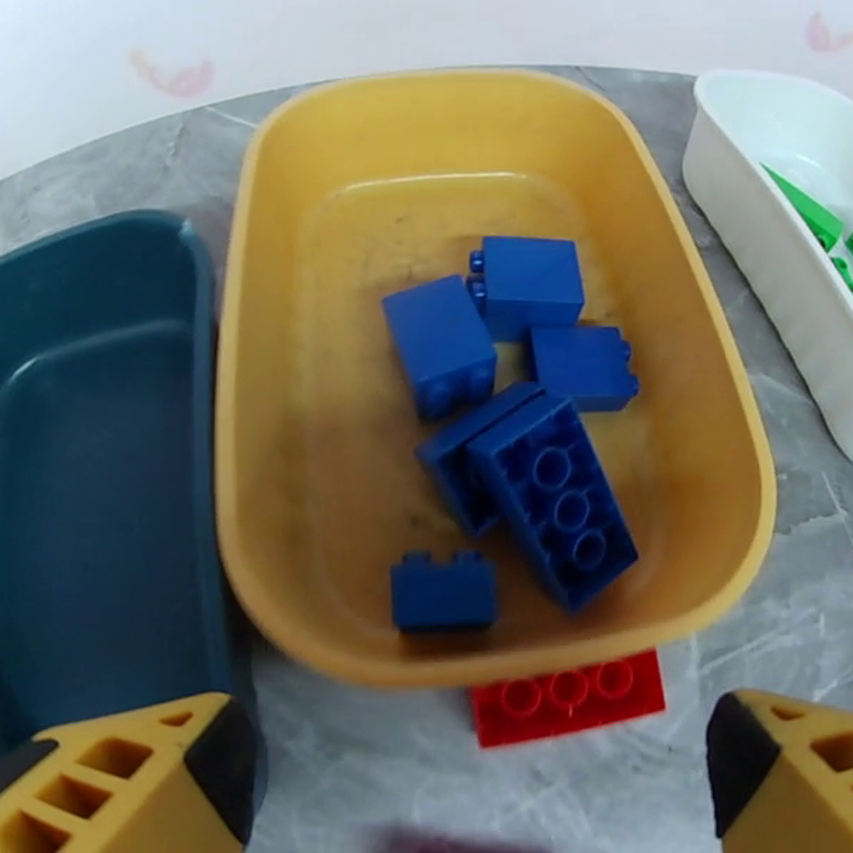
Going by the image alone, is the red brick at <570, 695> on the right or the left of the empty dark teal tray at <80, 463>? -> Right
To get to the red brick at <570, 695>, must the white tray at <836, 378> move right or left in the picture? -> Left
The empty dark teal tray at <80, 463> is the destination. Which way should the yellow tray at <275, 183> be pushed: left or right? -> Left
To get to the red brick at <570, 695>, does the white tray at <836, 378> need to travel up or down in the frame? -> Down
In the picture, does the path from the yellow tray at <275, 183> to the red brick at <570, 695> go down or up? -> Down
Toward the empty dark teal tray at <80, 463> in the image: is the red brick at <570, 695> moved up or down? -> Up
